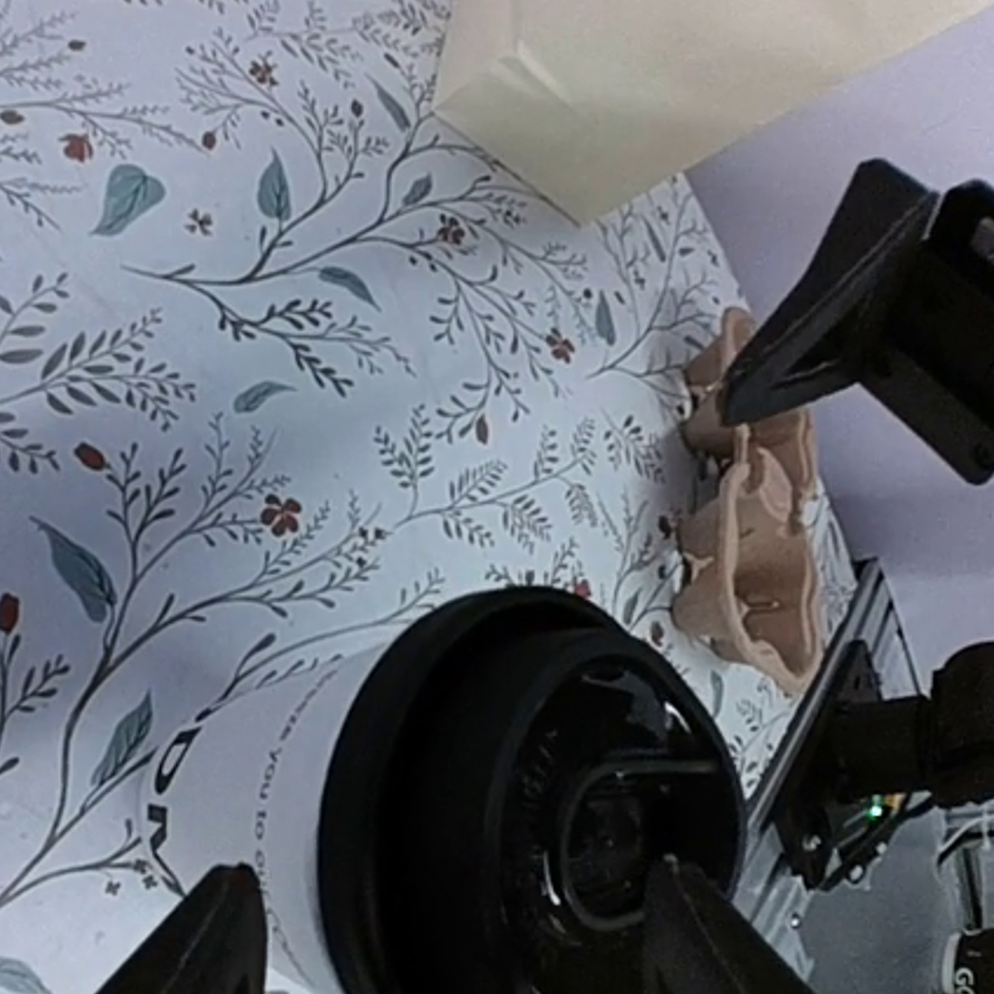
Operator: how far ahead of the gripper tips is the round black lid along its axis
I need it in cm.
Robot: 1.9 cm
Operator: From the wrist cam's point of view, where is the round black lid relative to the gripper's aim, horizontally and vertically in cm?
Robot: 0.9 cm to the right / 0.9 cm up
